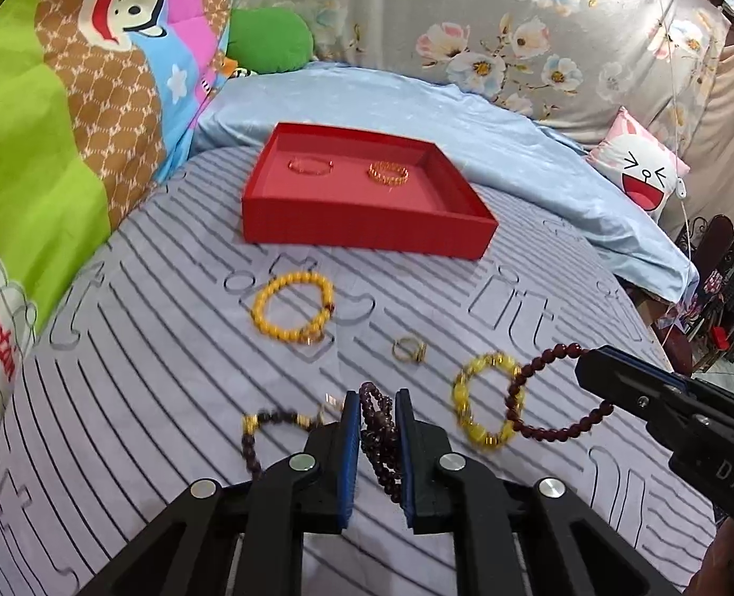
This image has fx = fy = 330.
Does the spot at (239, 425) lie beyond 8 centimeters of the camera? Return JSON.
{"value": true}

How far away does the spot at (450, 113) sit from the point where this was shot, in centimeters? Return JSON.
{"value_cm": 77.4}

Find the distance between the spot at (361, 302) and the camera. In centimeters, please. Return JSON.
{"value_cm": 25.9}

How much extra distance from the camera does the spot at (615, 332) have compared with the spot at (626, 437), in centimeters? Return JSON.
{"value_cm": 9.7}

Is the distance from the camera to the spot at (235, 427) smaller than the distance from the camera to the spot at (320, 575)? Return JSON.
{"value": false}

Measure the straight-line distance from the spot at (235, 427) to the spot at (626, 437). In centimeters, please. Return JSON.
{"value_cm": 31.7}

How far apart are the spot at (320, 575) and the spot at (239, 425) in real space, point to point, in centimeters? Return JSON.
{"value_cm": 9.8}

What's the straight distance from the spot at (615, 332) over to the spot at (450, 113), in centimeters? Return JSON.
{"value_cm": 72.6}

